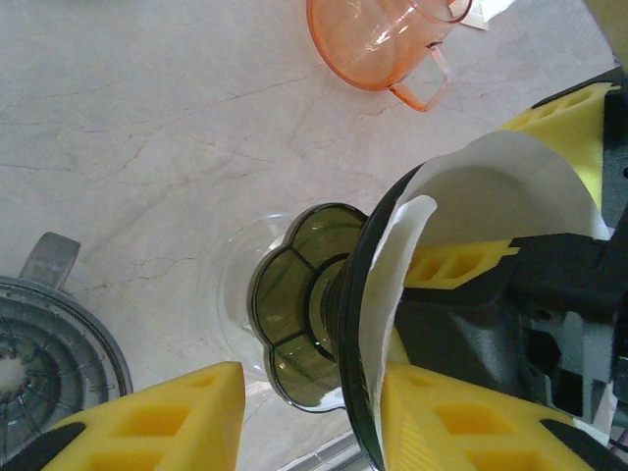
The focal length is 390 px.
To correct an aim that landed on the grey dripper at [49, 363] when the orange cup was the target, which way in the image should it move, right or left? Right
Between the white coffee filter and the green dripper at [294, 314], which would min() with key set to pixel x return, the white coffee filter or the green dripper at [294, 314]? The green dripper
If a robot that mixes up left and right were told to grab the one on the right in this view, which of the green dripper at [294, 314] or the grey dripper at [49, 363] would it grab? The grey dripper
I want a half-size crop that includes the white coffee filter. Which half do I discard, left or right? Left
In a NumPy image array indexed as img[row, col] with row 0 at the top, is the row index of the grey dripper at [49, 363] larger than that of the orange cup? Yes
